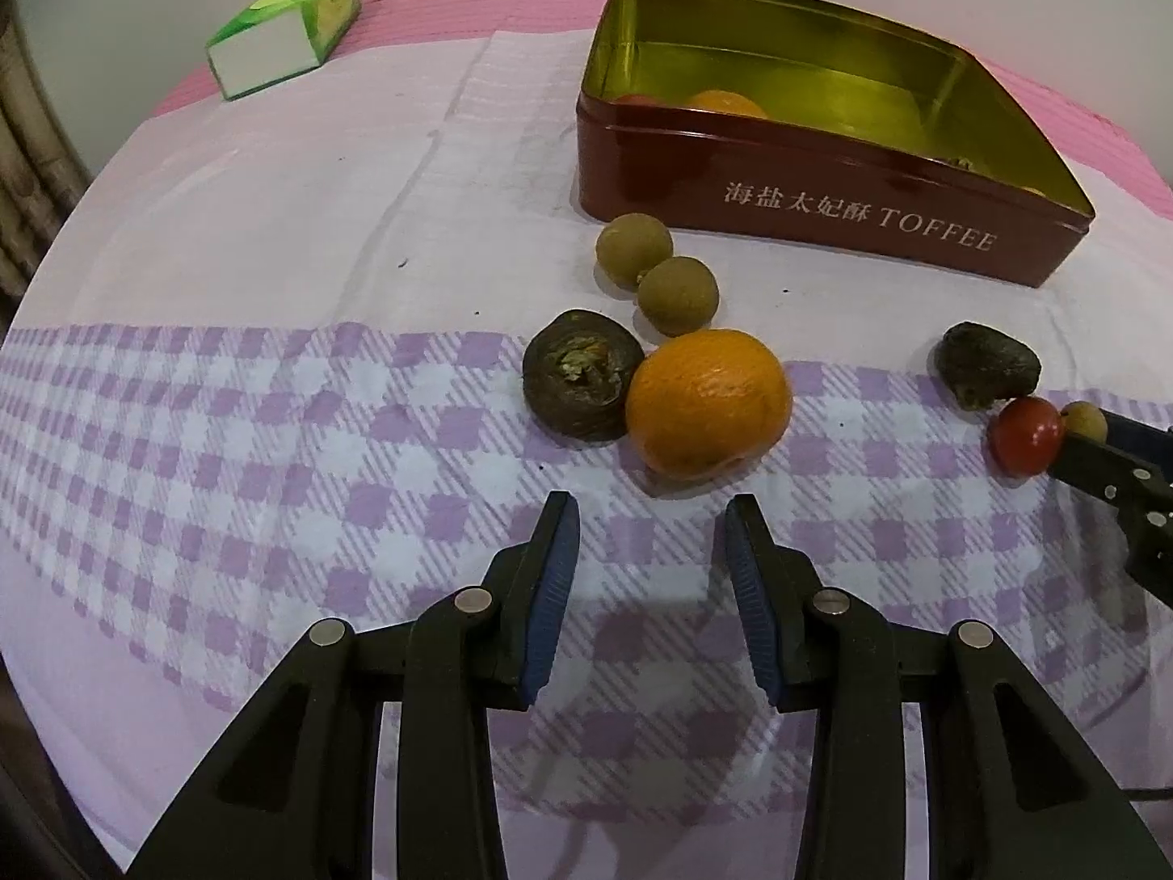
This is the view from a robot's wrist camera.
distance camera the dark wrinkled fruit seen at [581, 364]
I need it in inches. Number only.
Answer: 5.1
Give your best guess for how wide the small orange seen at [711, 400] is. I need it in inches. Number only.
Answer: 1.5
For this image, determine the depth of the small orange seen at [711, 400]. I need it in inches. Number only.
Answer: 4.3
